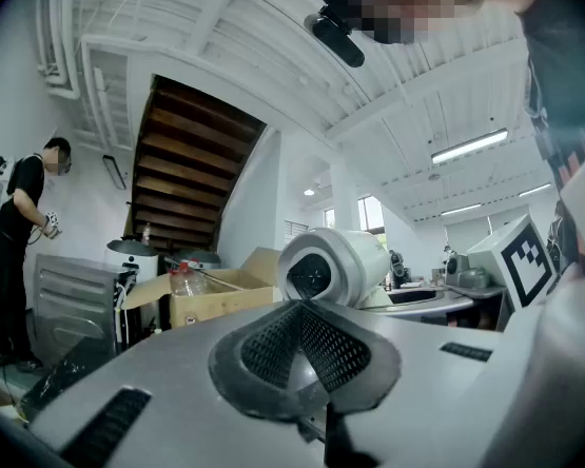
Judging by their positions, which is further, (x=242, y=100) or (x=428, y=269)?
(x=428, y=269)

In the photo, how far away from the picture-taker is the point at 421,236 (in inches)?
198.38

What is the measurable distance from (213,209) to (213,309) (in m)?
2.00

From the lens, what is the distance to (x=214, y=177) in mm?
1959

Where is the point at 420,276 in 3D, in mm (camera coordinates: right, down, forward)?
(4641, 1649, 4795)

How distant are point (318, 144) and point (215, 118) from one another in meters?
1.25

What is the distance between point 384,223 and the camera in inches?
244.54

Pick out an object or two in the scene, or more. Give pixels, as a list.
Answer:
- clear plastic bottle (188, 279)

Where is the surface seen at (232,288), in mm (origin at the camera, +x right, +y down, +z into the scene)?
(-415, 379, 1046)

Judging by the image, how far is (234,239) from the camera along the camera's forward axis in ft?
6.98

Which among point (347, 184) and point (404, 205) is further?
point (404, 205)

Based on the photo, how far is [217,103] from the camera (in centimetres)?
133.1

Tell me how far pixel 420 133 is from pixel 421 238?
510.0cm

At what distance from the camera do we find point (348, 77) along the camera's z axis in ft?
3.58

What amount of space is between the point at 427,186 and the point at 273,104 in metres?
3.75

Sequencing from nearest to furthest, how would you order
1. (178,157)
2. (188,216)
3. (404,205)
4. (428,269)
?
(178,157)
(188,216)
(404,205)
(428,269)

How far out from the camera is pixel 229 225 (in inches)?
96.10

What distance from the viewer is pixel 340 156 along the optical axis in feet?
6.38
